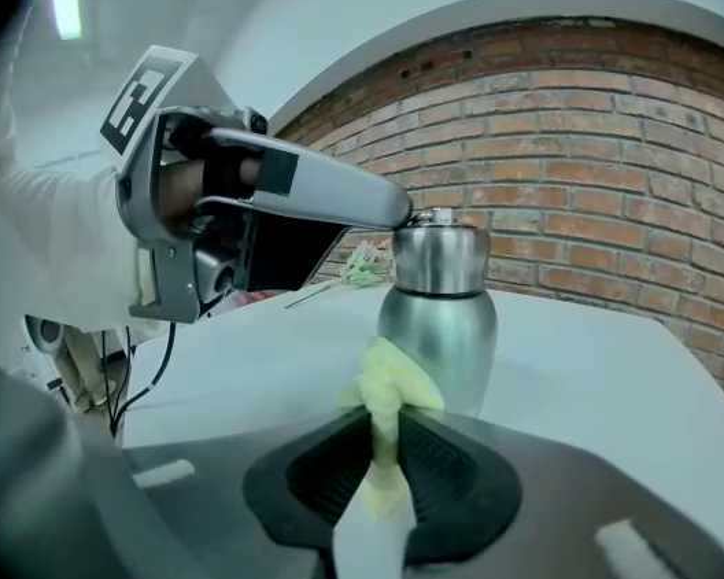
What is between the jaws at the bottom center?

It is a crumpled, pale yellow cloth.

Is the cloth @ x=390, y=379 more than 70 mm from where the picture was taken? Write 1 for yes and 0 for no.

1

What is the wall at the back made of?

The wall at the back is made of reddish-brown bricks.

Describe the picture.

A gripper in the foreground holds a pale yellow cloth near a metal bottle on a white table, while another hand-worn gripper reaches the bottle's lid and a brick wall stands behind.

